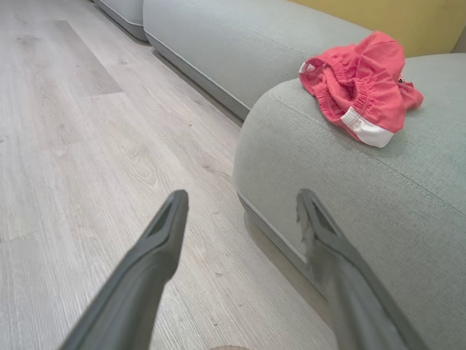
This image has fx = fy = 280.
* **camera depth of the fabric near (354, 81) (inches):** 16.2
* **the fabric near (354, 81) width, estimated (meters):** 0.124
